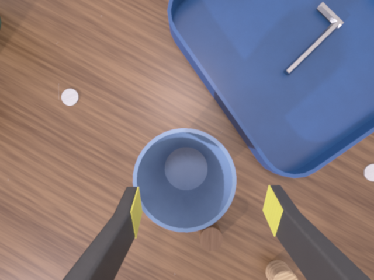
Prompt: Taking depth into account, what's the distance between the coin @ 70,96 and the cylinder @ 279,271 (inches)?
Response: 11.8 in

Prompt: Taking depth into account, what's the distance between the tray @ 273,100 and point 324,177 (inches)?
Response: 4.2 in

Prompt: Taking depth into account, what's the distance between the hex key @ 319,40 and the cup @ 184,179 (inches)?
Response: 8.6 in

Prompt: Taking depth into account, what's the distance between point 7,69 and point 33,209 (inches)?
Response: 6.7 in

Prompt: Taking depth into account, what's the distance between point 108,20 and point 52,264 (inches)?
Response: 11.6 in

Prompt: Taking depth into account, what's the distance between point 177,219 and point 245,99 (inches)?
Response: 6.0 in

